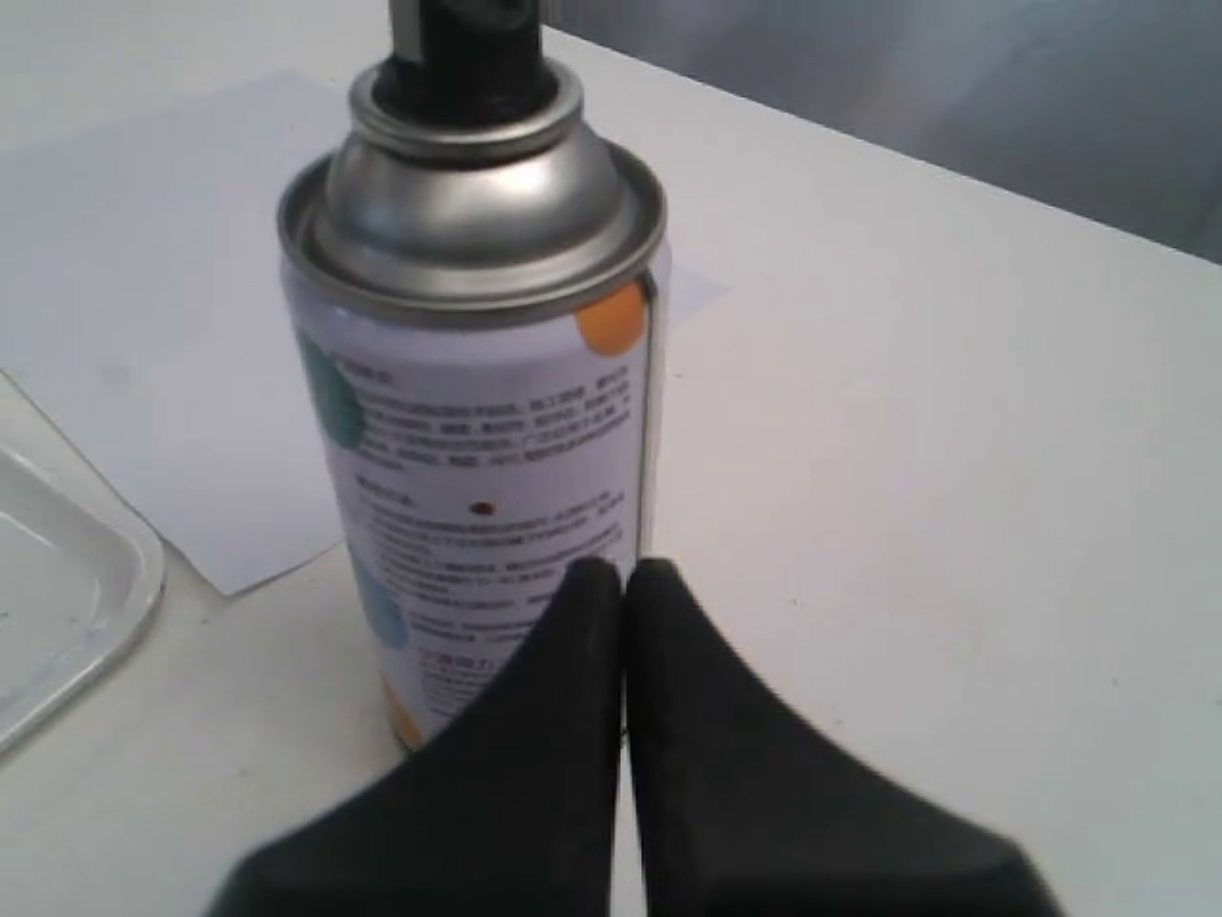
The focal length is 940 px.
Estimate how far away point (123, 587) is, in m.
0.245
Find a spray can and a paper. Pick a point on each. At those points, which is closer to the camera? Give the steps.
Spray can: pixel (478, 266), depth ≈ 12.4 cm
Paper: pixel (146, 335), depth ≈ 33.4 cm
Comparison: 12.4 < 33.4
Closer: spray can
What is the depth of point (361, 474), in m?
0.146
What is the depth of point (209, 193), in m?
0.410
